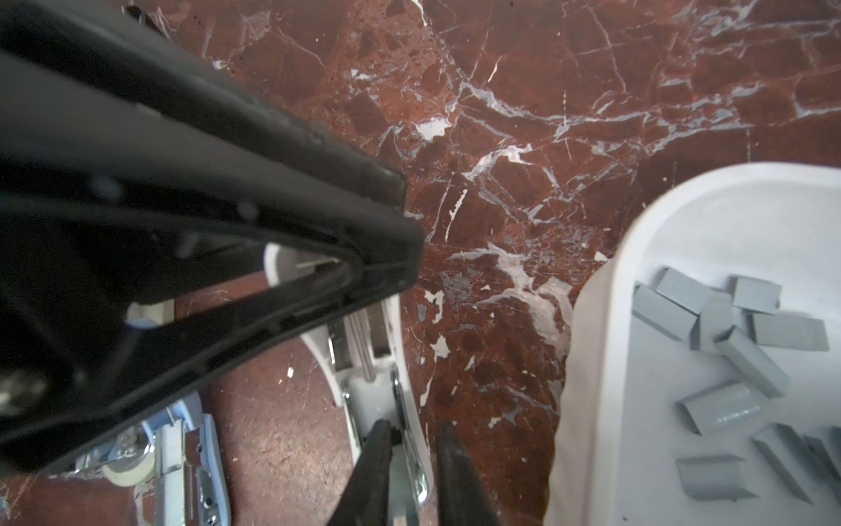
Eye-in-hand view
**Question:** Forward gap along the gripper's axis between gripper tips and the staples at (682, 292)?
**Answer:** For the fingertips to be even with the staples at (682, 292), the arm must advance 2.1 inches.

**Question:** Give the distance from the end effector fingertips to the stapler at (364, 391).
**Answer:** The distance separating the stapler at (364, 391) from the fingertips is 0.8 inches.

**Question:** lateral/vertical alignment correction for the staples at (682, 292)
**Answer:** For the TCP to aim directly at the staples at (682, 292), the required in-plane correction is 5.1 inches right and 0.6 inches up.

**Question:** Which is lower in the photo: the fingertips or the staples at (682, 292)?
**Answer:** The fingertips are lower in the photo.

